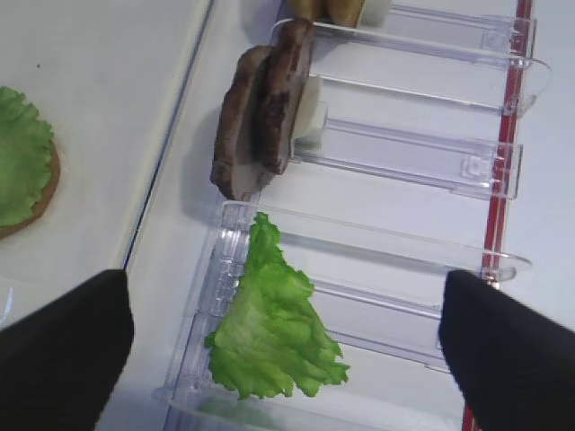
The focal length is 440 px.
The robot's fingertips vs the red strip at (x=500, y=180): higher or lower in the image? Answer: In the image, the robot's fingertips appear lower than the red strip at (x=500, y=180).
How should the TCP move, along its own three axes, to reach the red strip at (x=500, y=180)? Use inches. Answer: In the gripper frame, the offset from the fingertips to the red strip at (x=500, y=180) is 5.6 in to the right, 0.8 in down and 7.2 in forward.
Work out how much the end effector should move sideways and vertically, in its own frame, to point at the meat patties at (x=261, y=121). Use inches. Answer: Move 0.5 in to the left and 1.2 in up.
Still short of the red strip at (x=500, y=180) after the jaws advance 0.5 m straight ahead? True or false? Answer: False
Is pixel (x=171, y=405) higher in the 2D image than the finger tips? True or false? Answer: False.
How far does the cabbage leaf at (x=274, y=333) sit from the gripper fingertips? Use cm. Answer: I estimate 9.9 cm.
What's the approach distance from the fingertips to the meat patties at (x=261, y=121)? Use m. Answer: Approximately 0.127 m.
